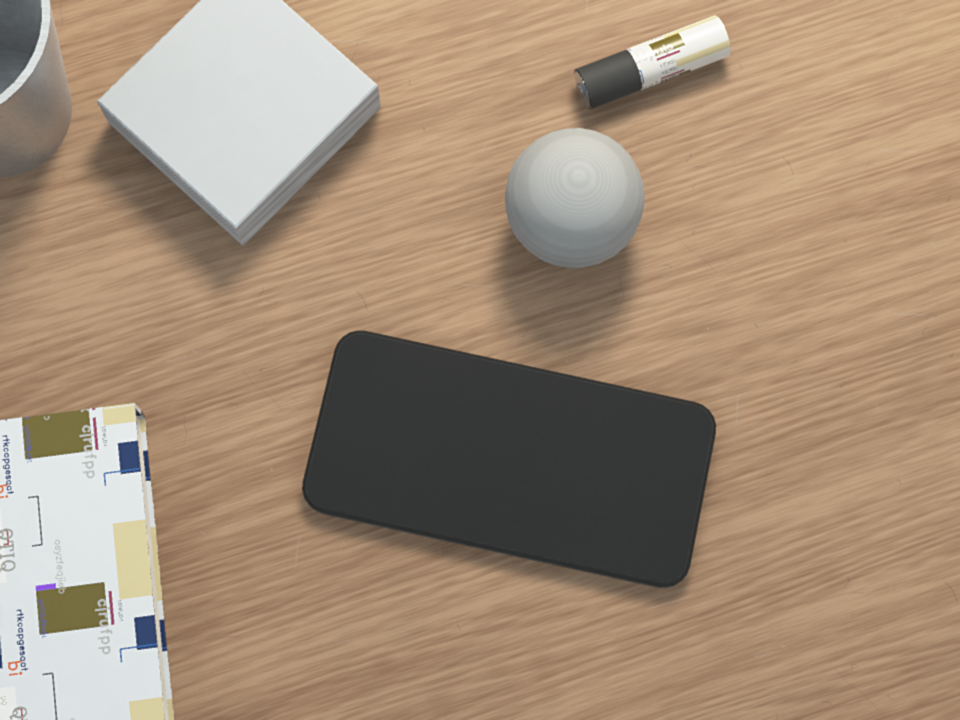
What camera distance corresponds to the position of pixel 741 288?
0.762 m

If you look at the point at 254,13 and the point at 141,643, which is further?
the point at 254,13

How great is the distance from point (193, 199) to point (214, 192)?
0.027m

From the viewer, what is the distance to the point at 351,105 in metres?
0.749

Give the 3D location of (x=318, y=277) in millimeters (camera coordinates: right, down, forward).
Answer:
(-68, -35, 761)

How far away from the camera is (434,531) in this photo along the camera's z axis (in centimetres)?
73.1

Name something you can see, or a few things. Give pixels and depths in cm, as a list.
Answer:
- box [241,107]: 74.8 cm
- battery [652,62]: 76.4 cm

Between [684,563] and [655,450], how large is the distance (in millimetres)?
47

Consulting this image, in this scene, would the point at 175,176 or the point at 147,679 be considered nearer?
the point at 147,679

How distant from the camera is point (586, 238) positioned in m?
0.718

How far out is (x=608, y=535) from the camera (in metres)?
0.731

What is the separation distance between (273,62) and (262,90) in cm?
1.3

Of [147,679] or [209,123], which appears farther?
[209,123]

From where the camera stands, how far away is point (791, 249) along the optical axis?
2.514 ft

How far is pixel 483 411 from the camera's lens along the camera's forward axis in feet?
2.433

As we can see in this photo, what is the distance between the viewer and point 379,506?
2.404ft

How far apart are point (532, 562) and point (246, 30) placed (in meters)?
0.249

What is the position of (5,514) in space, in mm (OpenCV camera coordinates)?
(-186, 61, 714)
